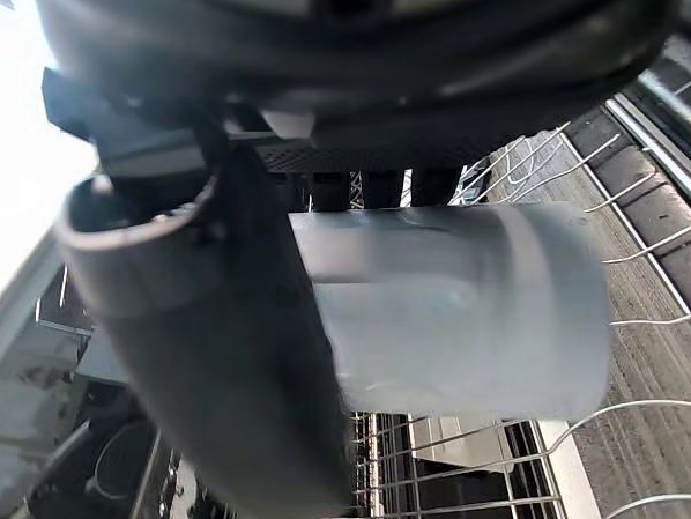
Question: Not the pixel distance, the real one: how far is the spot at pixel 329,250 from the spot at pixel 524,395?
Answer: 5.7 cm

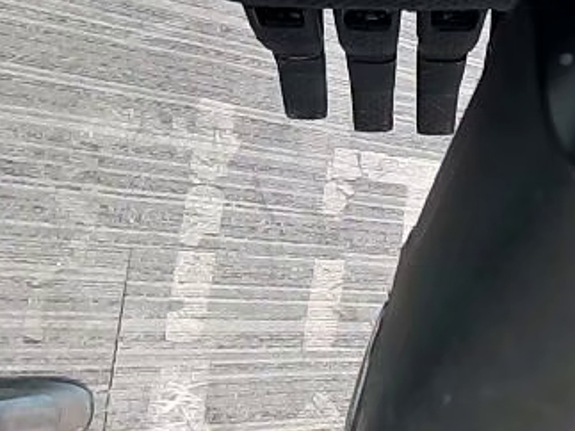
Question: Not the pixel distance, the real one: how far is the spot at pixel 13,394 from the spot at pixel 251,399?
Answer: 22.9 cm

